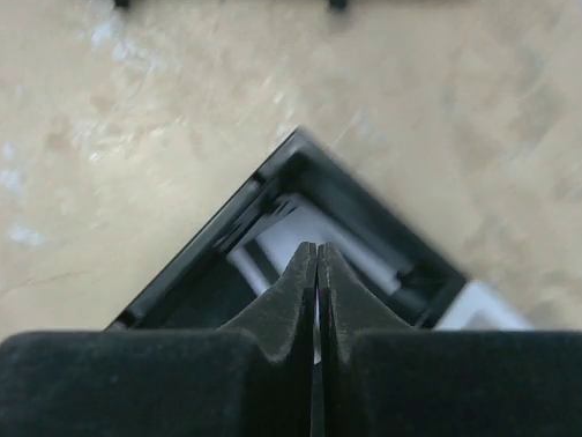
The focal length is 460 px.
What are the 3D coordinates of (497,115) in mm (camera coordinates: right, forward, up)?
(156, 330, 78)

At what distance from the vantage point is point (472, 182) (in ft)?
1.052

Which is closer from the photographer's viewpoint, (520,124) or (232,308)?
(232,308)

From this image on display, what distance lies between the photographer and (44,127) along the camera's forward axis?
0.300 meters

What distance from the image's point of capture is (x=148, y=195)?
0.983 feet

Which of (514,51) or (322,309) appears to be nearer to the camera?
(322,309)

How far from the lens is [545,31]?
344 millimetres

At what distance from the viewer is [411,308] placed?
26.0 cm

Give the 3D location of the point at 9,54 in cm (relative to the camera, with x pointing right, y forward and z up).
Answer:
(-18.5, 30.5, 10.8)

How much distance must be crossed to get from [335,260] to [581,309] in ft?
0.921

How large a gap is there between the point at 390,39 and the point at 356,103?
0.059m

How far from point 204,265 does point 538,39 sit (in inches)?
12.19

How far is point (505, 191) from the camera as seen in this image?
0.322m

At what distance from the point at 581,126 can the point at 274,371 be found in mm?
378

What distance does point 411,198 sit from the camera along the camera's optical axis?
315 millimetres

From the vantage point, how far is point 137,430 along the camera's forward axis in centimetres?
3.1

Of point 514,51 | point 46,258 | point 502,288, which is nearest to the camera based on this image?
point 46,258

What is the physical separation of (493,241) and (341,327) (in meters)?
0.273

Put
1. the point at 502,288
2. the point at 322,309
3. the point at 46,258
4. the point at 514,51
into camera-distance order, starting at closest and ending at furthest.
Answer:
the point at 322,309, the point at 46,258, the point at 502,288, the point at 514,51

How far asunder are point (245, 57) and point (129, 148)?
0.332 feet

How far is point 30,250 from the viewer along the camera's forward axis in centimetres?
28.9

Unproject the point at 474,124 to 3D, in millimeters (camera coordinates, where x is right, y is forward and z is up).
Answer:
(136, 327, 70)

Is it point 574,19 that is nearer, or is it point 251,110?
point 251,110
